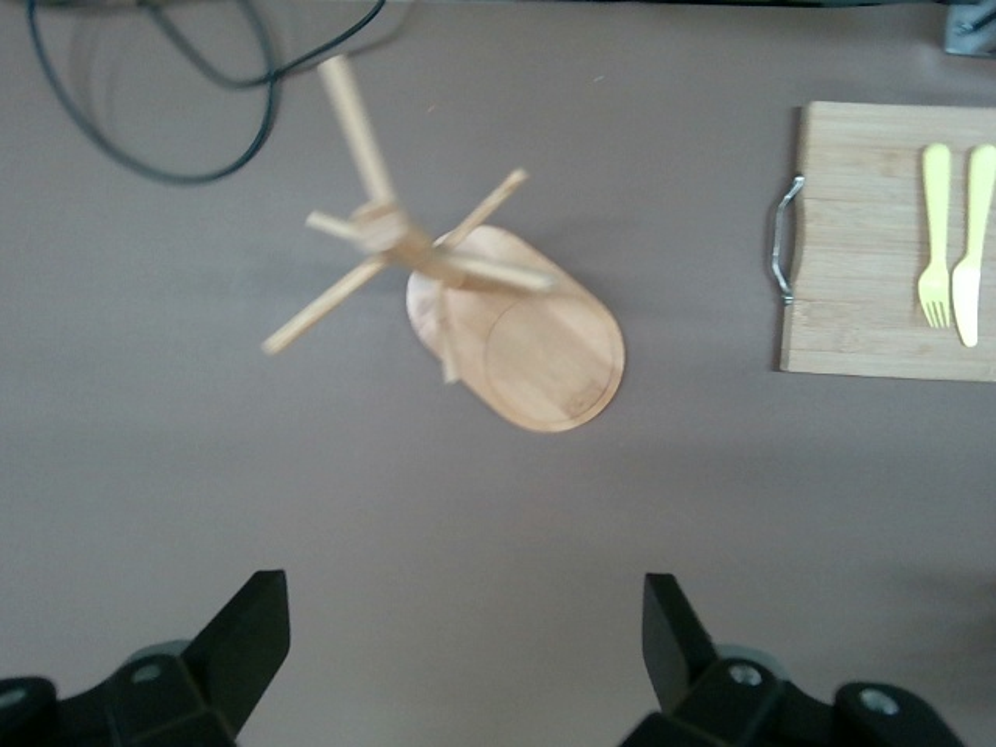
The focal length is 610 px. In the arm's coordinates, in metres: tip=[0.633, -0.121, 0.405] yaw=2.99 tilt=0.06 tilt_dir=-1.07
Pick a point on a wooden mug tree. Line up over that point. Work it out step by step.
Wooden mug tree: at (514, 327)
Going straight down, the gripper lands at: (509, 429)
Error right in the picture ≈ 0.007 m
Error up in the picture ≈ 0.095 m
Picture right, in the arm's axes = (cos(yaw), sin(yaw)) = (cos(2.99), sin(2.99)) = (-0.989, 0.151)
Picture up, in the arm's axes = (-sin(yaw), cos(yaw)) = (-0.151, -0.989)
Move = error right * picture right + error up * picture up = 0.007 * (-0.989, 0.151) + 0.095 * (-0.151, -0.989) = (-0.021, -0.093) m
Goal = tip + move = (0.633, -0.121) + (-0.021, -0.093) = (0.612, -0.214) m
Distance to move = sqrt((-0.021)^2 + (-0.093)^2) = 0.095 m
Lined up before the move (within 0.02 m)? 0.095 >= 0.02, so no
